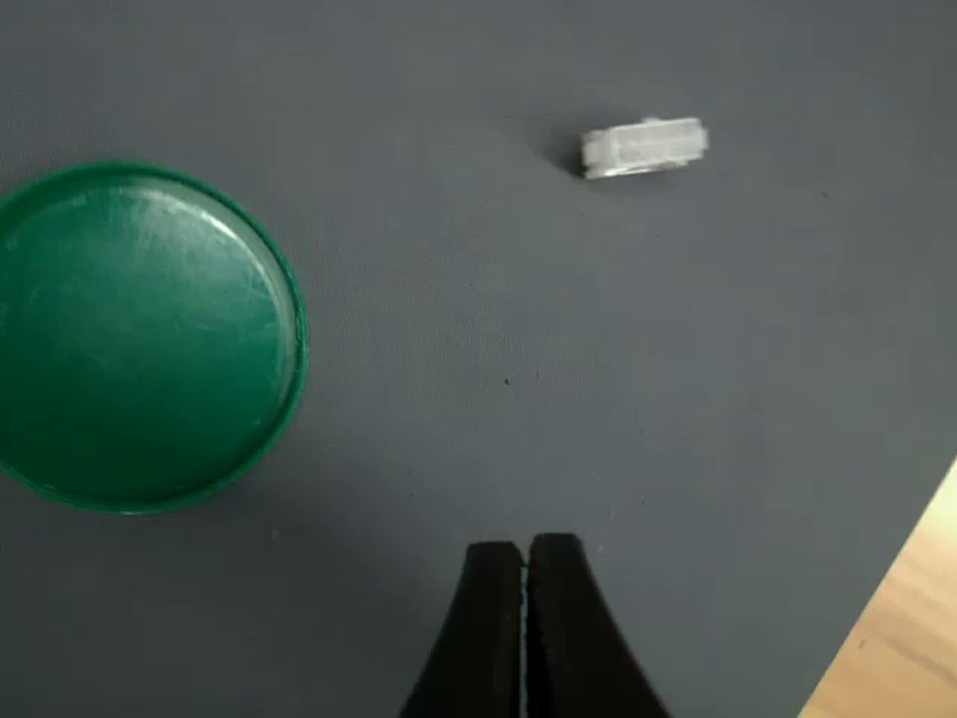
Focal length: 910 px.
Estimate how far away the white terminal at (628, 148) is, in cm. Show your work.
Real span: about 3.1 cm
Edges: (582, 156), (707, 135)
Apparent span = sqrt((707 - 582)^2 + (156 - 135)^2) = 127 px
Distance from the camera = focal length * real span / apparent span = 910 * 3.1 / 127 = 22.2 cm
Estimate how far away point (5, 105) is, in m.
0.215
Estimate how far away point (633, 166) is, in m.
0.228
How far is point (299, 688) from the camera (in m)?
0.247
